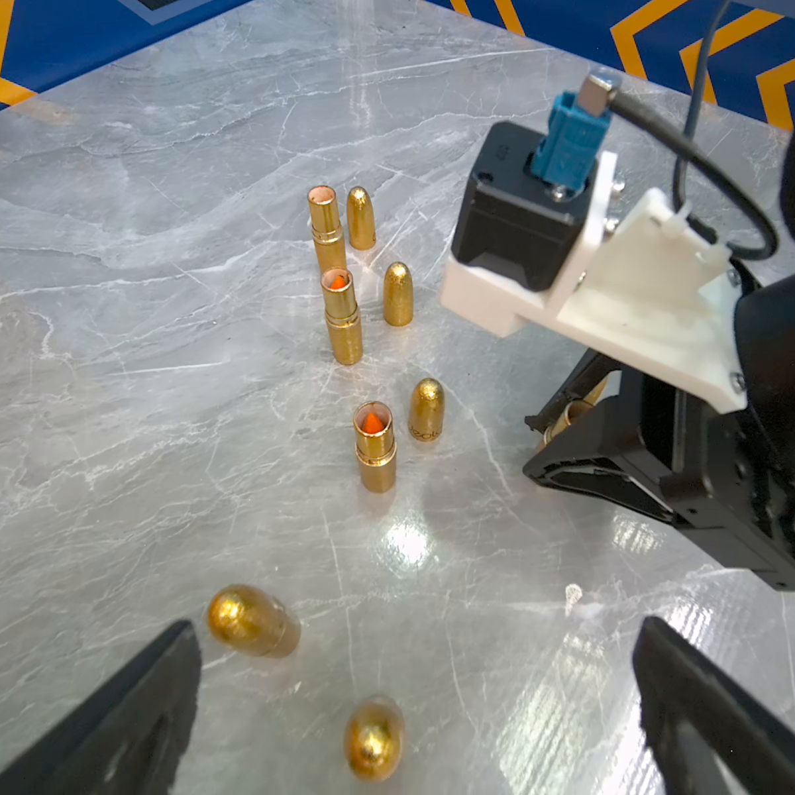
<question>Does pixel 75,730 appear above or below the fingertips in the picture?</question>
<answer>Below.</answer>
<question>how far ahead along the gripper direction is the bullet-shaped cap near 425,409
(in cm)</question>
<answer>Approximately 13.4 centimeters.</answer>
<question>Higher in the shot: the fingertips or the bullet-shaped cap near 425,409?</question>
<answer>The bullet-shaped cap near 425,409.</answer>
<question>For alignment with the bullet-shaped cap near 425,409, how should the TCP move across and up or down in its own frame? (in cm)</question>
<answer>0.3 centimeters to the right, 2.2 centimeters down.</answer>
